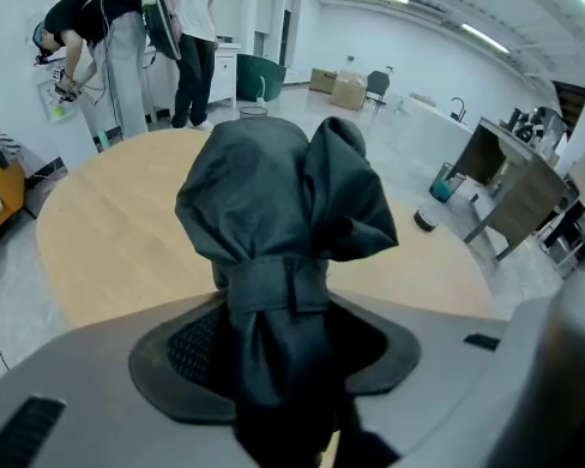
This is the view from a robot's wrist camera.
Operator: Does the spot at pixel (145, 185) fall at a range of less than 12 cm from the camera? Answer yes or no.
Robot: No.
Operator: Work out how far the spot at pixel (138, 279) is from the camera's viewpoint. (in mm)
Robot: 184 mm.
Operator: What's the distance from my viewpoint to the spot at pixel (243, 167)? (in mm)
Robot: 90 mm.
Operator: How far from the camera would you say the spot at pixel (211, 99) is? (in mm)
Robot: 1452 mm.
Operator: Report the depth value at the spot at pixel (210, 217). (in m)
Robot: 0.090 m.
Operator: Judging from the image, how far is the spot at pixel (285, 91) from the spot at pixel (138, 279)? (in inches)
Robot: 147.4 in.
